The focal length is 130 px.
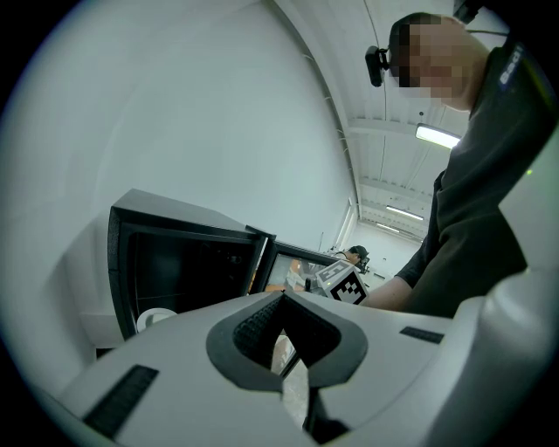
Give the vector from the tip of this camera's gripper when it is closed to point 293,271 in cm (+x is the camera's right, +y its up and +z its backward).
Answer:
(3.6, -11.6, -34.2)

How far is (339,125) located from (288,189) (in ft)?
5.190

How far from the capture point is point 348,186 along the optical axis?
9.607 ft

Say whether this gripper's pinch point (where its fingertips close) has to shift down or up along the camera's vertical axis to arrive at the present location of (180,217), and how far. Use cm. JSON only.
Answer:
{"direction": "up", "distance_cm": 6.5}

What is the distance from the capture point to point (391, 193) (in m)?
2.963

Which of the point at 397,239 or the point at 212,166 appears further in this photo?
the point at 397,239

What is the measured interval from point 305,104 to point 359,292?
166.1cm

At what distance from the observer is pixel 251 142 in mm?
845

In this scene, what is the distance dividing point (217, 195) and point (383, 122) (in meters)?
2.376

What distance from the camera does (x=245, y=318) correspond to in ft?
0.203

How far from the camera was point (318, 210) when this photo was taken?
2008 mm

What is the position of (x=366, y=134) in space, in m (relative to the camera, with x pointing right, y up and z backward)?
(1.466, 1.538, -1.768)

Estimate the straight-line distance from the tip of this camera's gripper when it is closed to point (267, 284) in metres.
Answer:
0.327

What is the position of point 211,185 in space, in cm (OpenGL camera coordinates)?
(-42.2, 23.3, -73.7)

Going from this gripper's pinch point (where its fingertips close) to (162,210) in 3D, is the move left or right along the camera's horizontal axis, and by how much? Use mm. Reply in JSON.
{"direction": "left", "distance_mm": 254}

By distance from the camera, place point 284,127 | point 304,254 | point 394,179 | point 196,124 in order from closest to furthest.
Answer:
1. point 304,254
2. point 196,124
3. point 284,127
4. point 394,179

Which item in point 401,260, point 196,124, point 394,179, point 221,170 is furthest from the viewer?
point 401,260

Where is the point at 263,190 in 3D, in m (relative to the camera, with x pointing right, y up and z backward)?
(-0.146, 0.275, -1.079)

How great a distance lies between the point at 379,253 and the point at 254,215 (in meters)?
5.082

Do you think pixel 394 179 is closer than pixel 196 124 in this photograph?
No

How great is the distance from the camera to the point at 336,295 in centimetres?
17.0

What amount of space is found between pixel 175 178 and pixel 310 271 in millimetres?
783

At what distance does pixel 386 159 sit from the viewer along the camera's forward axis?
2085 millimetres

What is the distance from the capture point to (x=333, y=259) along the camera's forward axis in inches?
18.80

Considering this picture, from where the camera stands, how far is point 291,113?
39.89 inches

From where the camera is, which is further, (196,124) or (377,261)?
(377,261)

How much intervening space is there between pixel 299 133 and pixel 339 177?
1508mm
